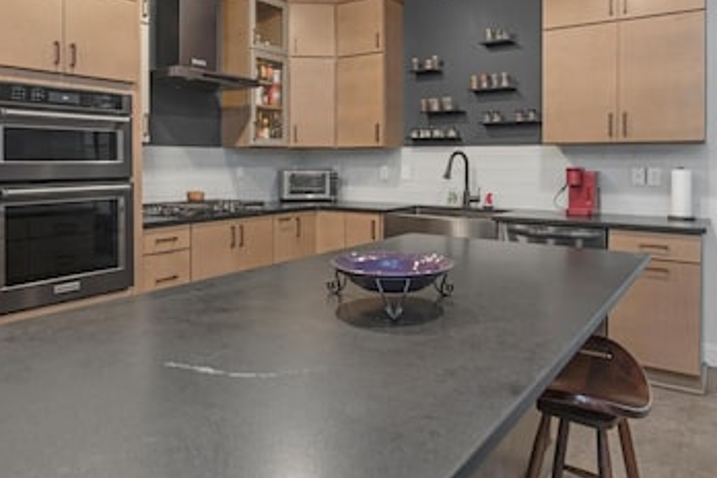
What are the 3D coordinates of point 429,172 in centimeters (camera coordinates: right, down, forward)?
(55, -54, 480)

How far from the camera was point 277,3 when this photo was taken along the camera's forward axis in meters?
4.49

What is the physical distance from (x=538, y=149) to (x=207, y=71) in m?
2.34

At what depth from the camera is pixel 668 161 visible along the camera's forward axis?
3904 millimetres

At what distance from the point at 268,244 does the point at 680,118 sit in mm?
2640

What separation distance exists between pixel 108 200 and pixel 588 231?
2613 mm

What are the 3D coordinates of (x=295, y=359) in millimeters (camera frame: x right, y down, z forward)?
(-114, 207, 1097)

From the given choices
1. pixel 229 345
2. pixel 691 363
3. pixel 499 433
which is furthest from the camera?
pixel 691 363

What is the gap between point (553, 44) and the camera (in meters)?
3.87

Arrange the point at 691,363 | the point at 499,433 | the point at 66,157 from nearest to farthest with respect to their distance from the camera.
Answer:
the point at 499,433 → the point at 66,157 → the point at 691,363

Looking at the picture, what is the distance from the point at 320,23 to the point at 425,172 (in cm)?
144

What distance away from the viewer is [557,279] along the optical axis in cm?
182

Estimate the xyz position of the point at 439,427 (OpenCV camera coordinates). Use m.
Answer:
(0.10, 0.24, 0.85)

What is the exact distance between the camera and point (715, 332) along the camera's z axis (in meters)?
3.90

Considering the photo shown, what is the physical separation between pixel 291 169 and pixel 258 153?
0.33 metres

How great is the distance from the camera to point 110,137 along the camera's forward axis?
2.92m

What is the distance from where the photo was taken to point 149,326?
1.29 meters

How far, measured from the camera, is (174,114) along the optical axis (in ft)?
13.7

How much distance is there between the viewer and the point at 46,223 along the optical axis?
8.73ft

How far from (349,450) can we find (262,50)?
404 centimetres

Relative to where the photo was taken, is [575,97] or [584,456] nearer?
[584,456]

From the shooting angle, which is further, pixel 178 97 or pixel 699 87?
pixel 178 97

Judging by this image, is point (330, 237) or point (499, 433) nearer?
point (499, 433)
